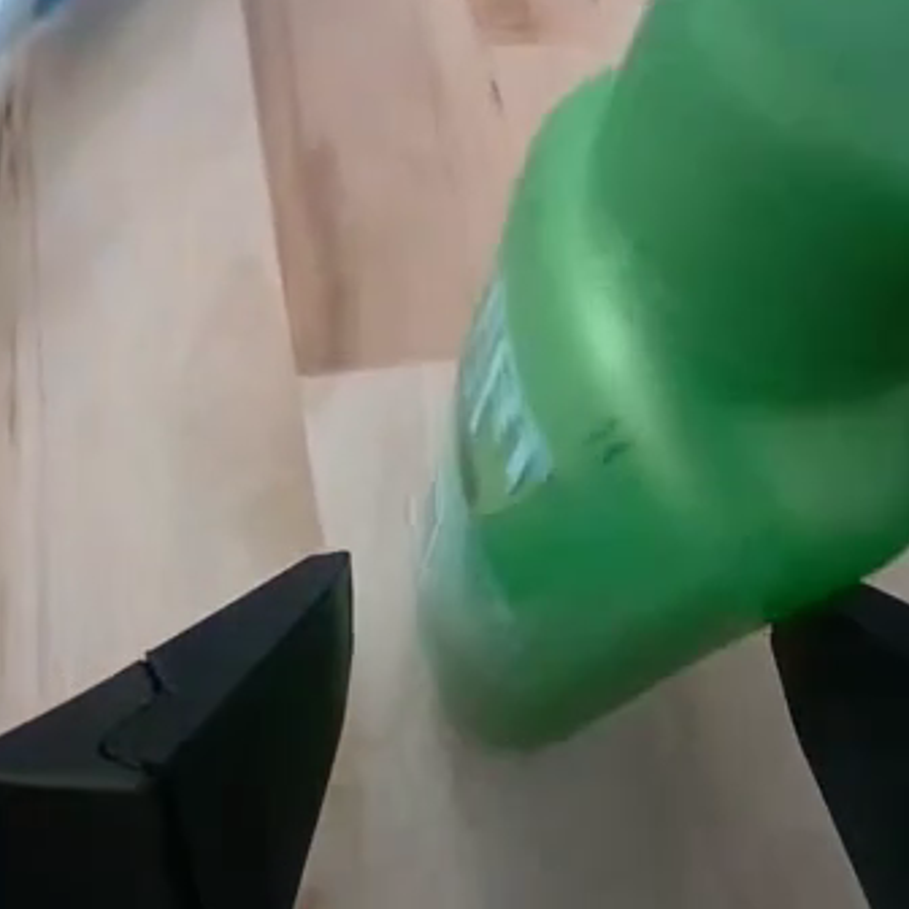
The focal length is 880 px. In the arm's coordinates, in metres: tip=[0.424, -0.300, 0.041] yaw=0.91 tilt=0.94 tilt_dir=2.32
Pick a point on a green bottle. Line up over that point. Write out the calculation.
Green bottle: pixel (753, 369)
Where the gripper would land: (567, 611)
Offset right in the picture ≈ -0.007 m (measured parallel to the ground, though from here the point appears right of the landing spot)
Offset up in the picture ≈ -0.011 m (measured parallel to the ground, though from here the point appears above the landing spot)
Picture right, in the arm's axes = (cos(yaw), sin(yaw)) = (cos(0.91), sin(0.91)) = (0.614, 0.790)
Picture up, in the arm's axes = (-sin(yaw), cos(yaw)) = (-0.790, 0.614)
Move = offset right * picture right + offset up * picture up = -0.007 * (0.614, 0.790) + (-0.011) * (-0.790, 0.614) = (0.004, -0.012) m
Goal = tip + move = (0.424, -0.300) + (0.004, -0.012) = (0.428, -0.312) m
Length of the move = sqrt(0.004^2 + (-0.012)^2) = 0.013 m
Lined up before the move (within 0.02 m)? 0.013 < 0.02, so yes
